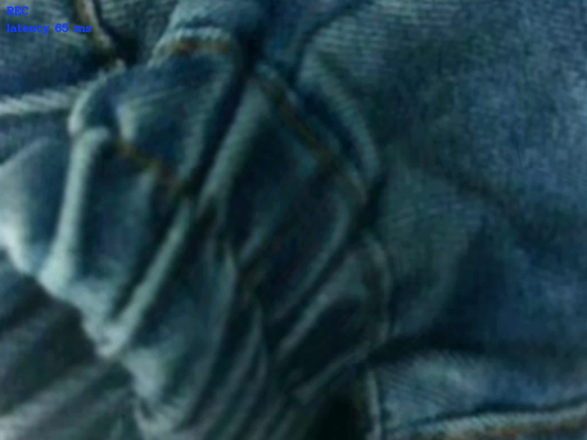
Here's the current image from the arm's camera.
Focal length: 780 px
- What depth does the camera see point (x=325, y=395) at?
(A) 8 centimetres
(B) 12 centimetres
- (B) 12 centimetres
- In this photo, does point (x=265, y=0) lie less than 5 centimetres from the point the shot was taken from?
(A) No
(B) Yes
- (A) No
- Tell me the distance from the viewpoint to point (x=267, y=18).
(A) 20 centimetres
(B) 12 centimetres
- (B) 12 centimetres
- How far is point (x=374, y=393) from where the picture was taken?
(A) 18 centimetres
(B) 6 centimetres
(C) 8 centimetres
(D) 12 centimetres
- (D) 12 centimetres
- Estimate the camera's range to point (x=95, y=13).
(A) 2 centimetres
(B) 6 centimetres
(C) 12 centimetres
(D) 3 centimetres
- (C) 12 centimetres
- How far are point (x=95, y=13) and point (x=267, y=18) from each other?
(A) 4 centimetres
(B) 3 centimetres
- (B) 3 centimetres
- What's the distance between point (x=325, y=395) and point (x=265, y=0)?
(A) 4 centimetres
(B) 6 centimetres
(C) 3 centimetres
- (B) 6 centimetres
